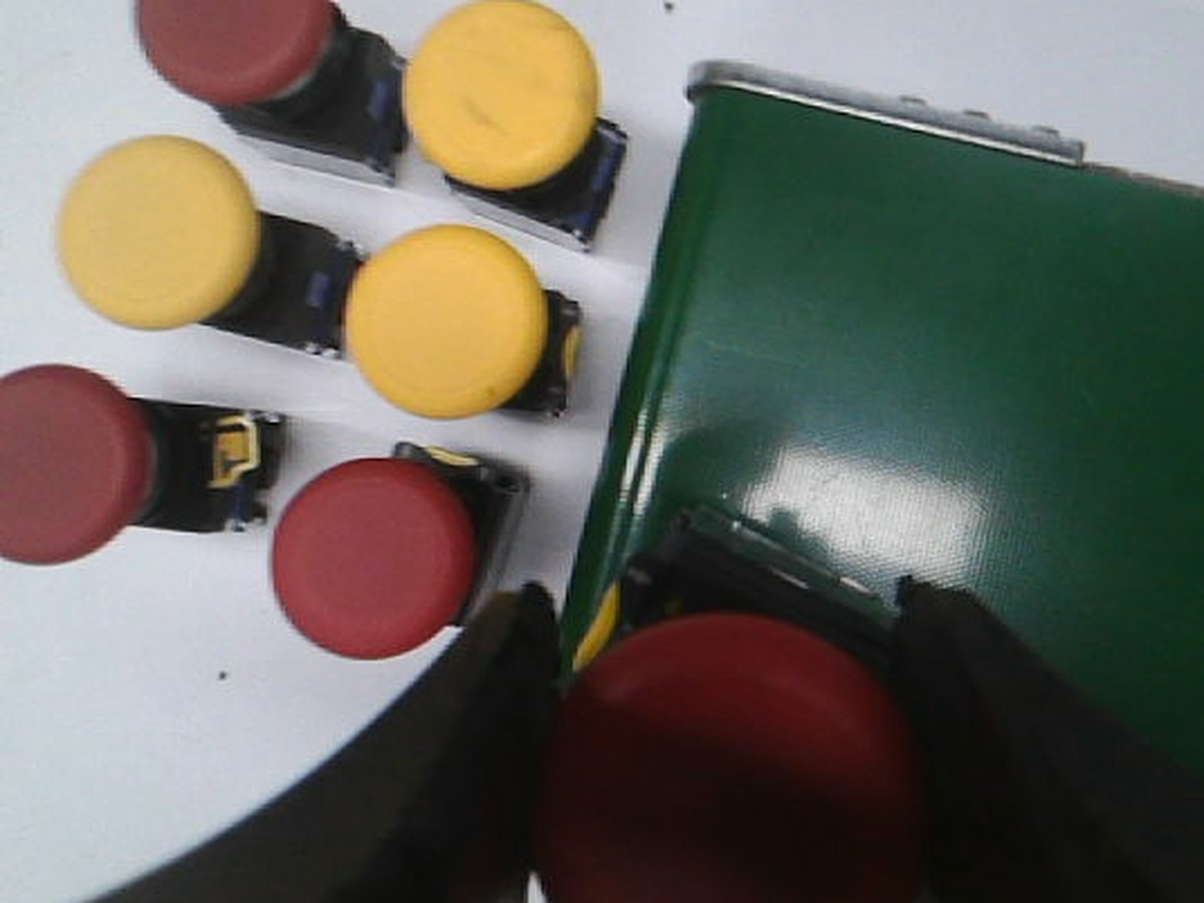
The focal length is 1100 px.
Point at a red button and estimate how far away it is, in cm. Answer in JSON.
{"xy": [77, 450], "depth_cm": 21.0}
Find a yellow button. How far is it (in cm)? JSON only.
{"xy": [158, 216], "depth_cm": 21.2}
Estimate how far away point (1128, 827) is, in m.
0.073
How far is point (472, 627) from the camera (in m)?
0.112
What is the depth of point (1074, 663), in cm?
21.7
